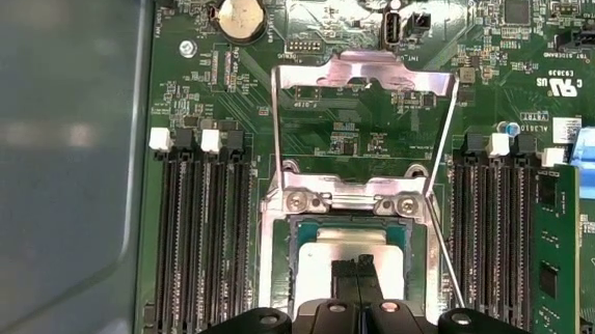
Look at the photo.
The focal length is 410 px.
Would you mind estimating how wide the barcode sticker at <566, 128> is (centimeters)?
1.2 cm.
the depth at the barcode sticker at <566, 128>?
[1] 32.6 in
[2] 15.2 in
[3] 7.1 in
3
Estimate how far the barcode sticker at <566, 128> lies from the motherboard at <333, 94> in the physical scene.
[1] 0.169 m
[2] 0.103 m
2
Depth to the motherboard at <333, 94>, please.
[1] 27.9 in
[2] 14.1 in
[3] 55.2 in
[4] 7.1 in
4
